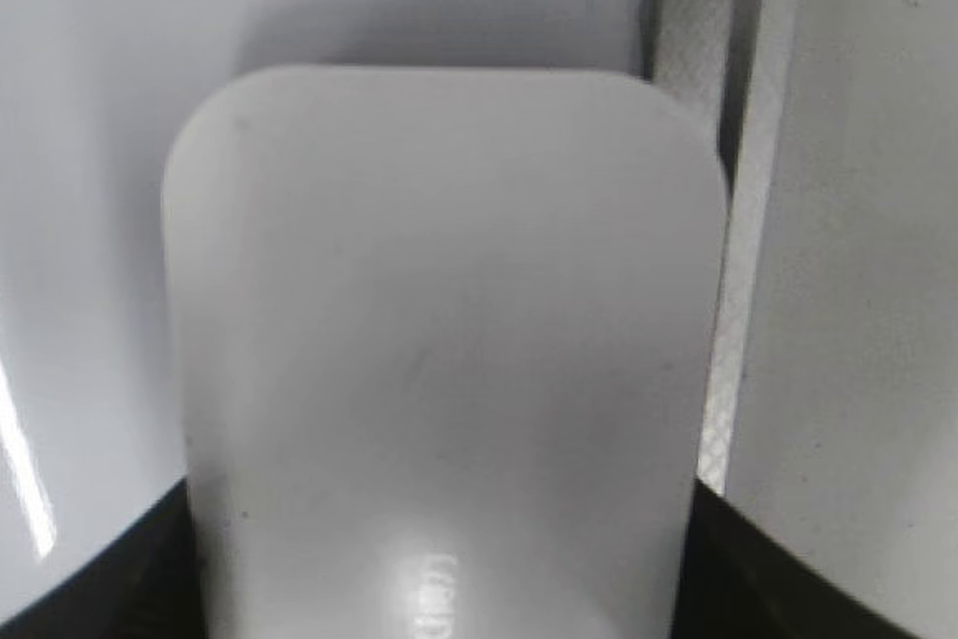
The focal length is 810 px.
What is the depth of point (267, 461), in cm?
9.4
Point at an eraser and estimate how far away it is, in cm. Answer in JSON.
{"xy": [447, 398], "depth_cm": 9.1}
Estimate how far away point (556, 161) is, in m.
0.083
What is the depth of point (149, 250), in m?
0.130
